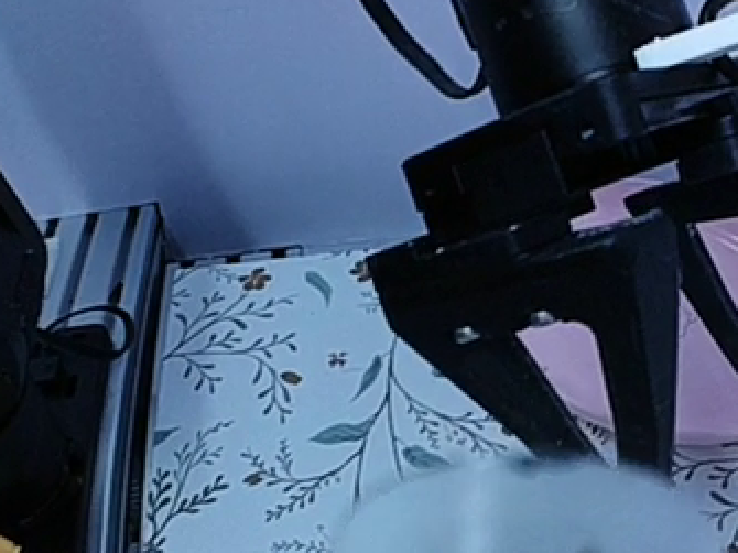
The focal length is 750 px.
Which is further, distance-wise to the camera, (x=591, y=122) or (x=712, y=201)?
(x=712, y=201)

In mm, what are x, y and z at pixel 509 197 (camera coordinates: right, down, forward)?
(30, -17, 159)

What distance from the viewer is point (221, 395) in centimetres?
36.4

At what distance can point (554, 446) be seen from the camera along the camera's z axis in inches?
6.61

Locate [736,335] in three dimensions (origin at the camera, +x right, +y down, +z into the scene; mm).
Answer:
(119, 18, 224)

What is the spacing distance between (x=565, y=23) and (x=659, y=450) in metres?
0.099

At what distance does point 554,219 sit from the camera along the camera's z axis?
0.480 ft

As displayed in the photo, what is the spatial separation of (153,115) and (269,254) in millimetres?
117

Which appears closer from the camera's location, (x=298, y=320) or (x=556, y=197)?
(x=556, y=197)

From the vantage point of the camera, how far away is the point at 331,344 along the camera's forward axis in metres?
0.387

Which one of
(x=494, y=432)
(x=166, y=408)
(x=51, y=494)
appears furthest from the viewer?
(x=166, y=408)

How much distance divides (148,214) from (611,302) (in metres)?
0.404

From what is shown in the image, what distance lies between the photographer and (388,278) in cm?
16.8

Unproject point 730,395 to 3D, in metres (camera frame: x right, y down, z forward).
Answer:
(0.177, 0.058, 0.336)

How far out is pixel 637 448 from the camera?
5.81 inches

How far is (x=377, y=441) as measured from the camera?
337 millimetres

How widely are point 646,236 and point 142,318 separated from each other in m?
0.337

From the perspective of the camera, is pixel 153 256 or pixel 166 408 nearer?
pixel 166 408

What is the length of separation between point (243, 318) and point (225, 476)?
0.335ft

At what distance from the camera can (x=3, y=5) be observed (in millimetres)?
399

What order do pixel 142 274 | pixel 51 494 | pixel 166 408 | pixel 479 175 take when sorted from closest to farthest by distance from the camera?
1. pixel 479 175
2. pixel 51 494
3. pixel 166 408
4. pixel 142 274

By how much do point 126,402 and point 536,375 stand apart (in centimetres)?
25.9

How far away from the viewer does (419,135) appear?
0.483 m
